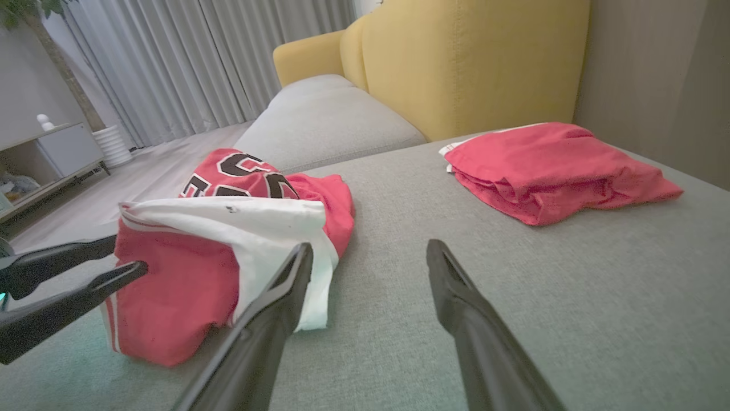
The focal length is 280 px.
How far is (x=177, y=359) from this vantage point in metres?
0.187

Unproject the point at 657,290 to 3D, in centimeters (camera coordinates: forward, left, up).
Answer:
(17.9, -19.4, -4.2)

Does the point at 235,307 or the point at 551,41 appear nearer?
the point at 235,307

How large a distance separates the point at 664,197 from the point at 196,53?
392.1 centimetres

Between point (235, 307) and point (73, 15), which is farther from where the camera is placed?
point (73, 15)

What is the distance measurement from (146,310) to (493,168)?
317mm

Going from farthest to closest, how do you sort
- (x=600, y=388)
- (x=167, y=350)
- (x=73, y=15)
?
(x=73, y=15) > (x=167, y=350) > (x=600, y=388)

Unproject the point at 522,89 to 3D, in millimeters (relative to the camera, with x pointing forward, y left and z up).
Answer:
(565, -319, 281)

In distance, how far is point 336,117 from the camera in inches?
32.04

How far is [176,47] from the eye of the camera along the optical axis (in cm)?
291.5

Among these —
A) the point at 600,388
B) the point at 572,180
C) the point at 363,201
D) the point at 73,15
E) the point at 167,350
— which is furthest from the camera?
the point at 73,15

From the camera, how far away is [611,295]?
18.2cm

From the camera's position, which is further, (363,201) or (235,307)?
(363,201)

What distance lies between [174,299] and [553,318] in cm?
25.1

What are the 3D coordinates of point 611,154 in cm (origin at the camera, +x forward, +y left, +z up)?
(26.9, -24.2, 7.2)

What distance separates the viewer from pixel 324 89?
151.2 cm

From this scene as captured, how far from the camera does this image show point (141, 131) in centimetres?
325.5

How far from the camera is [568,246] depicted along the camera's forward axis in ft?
0.719

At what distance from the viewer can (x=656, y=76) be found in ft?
1.480

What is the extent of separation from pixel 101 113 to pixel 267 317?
4143 millimetres

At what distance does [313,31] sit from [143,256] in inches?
143.51

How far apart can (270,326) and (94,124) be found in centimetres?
373.2

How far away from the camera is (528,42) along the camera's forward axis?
1.709ft
